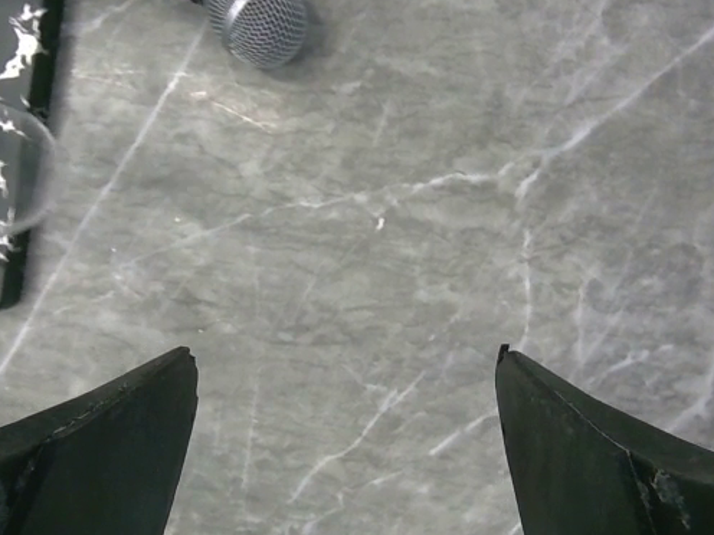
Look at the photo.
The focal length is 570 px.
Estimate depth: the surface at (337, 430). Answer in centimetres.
37.6 cm
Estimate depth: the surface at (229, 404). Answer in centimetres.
37.9 cm
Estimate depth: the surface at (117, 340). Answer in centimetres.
38.0 cm
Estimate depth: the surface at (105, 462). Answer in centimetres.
9.8 cm
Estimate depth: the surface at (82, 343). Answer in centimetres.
38.2 cm
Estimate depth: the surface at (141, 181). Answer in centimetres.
36.4 cm
